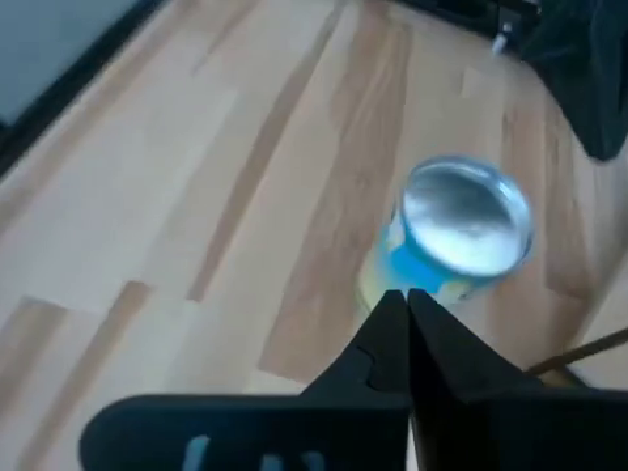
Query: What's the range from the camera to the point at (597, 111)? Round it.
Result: About 18 centimetres from the camera.
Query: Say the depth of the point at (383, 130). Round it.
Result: Roughly 35 centimetres.
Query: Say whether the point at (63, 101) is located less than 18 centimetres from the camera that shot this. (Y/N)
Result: N
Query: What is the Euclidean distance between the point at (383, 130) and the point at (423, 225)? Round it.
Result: Just about 19 centimetres.
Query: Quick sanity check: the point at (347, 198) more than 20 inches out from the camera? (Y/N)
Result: N
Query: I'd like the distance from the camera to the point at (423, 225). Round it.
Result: About 18 centimetres from the camera.
